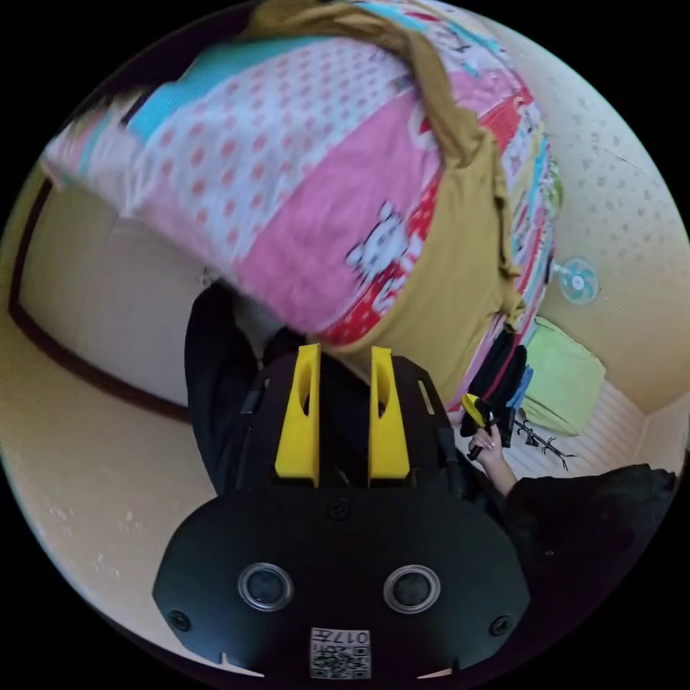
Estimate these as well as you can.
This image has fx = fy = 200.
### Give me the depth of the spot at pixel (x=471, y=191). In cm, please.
It's about 21.1 cm away.

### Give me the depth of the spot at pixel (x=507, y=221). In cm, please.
It's about 30.0 cm away.

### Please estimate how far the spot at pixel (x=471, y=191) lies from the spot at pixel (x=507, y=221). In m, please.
Roughly 0.188 m in a straight line.

